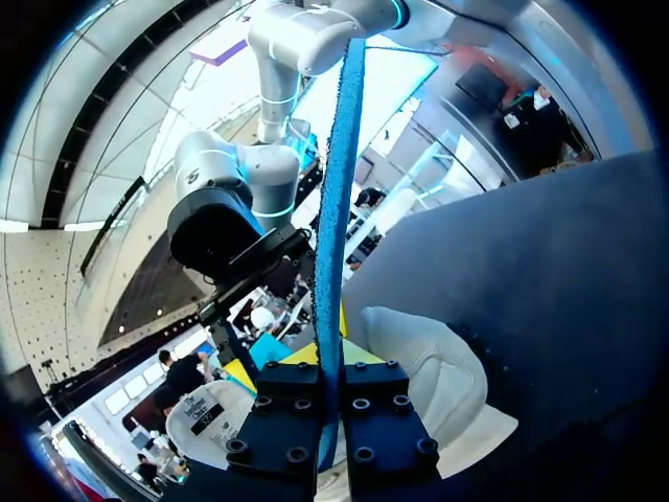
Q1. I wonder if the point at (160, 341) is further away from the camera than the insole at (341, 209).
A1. yes

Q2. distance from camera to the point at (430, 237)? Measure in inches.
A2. The camera is 18.7 inches from the point at (430, 237).

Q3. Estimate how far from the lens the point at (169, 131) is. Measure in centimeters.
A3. The depth is 386.8 centimeters.

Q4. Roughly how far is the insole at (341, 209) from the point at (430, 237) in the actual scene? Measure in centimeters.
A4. 46.6 centimeters or so.

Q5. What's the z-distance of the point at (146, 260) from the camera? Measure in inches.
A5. Its depth is about 188.7 inches.

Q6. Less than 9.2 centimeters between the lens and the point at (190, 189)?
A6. no

